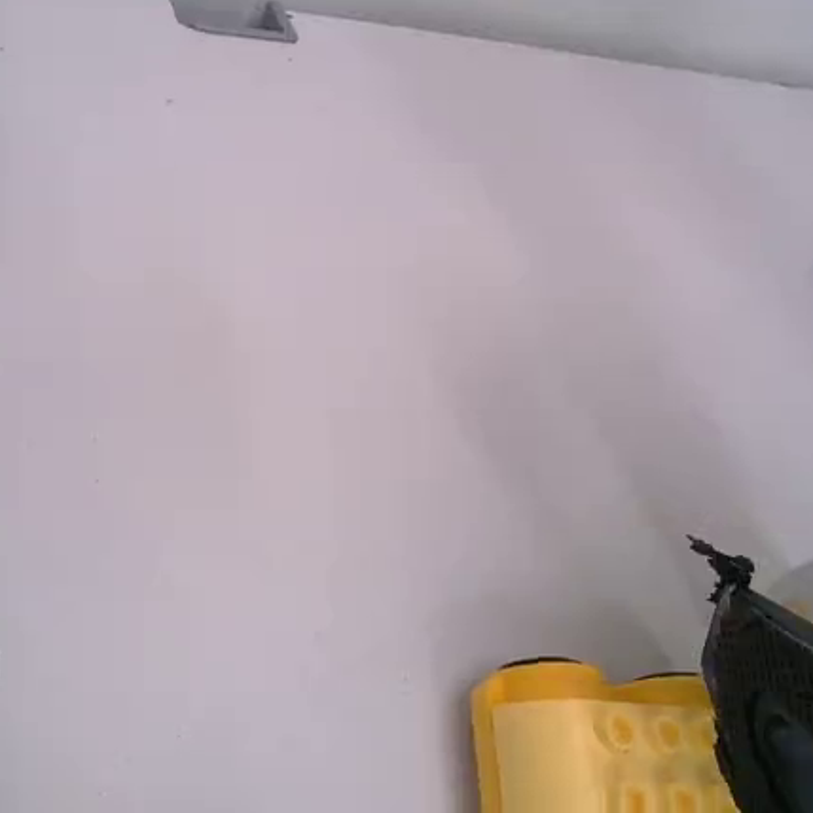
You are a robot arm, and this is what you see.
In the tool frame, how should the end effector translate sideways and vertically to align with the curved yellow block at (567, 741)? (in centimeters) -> Go 5.8 cm right and 9.8 cm down.
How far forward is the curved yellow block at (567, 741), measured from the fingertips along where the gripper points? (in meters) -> 0.057 m.
